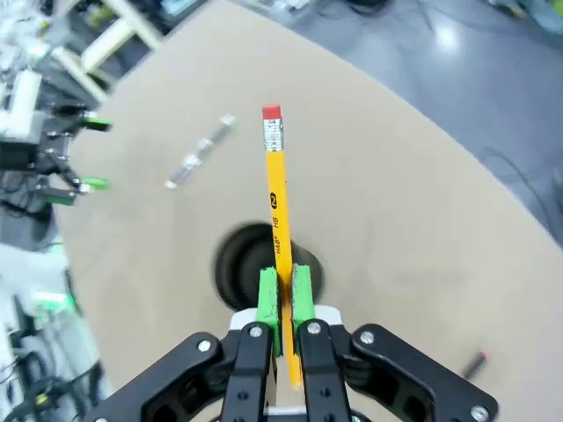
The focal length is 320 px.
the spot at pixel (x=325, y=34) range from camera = 1.565 m
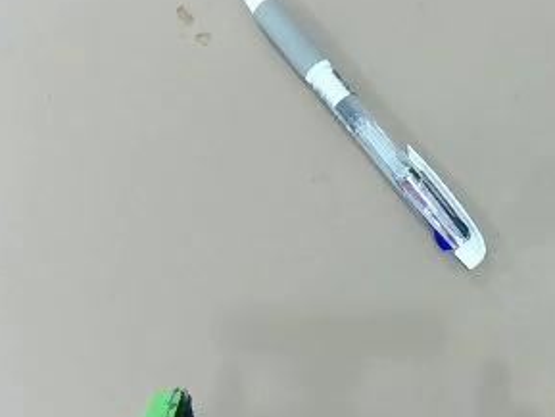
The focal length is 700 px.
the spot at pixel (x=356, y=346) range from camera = 0.243 m
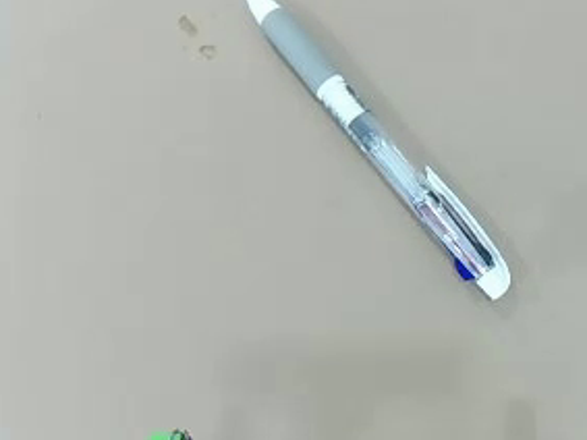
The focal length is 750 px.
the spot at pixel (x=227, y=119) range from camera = 0.268 m
